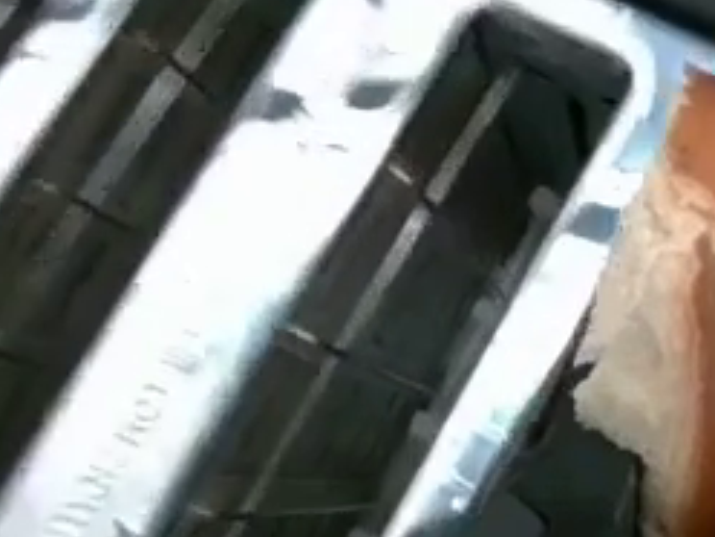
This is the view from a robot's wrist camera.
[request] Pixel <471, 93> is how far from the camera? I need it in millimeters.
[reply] The depth is 163 millimeters.
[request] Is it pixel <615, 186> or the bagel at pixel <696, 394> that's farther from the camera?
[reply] Pixel <615, 186>, by depth.
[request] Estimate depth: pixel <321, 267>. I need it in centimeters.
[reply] Depth: 15.7 centimeters.
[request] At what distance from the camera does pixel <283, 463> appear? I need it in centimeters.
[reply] Its depth is about 16.7 centimeters.
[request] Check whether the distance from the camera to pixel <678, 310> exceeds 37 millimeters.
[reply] yes
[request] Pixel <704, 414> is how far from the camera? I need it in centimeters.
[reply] 7.7 centimeters or so.
